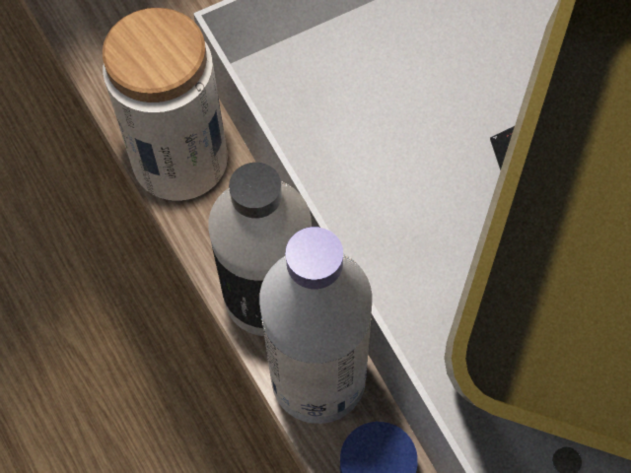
[request] Estimate how far the jar at [166, 102] lies from the coin at [566, 460] in the physical scene.
[reply] Around 0.345 meters
[request] Identify whichever of the coin at [566, 460] and pixel [171, 314] lies farther from the camera.
[reply] Pixel [171, 314]
[request] If I'm looking through this camera, how far away is the jar at [166, 102]?
[reply] Around 0.719 meters
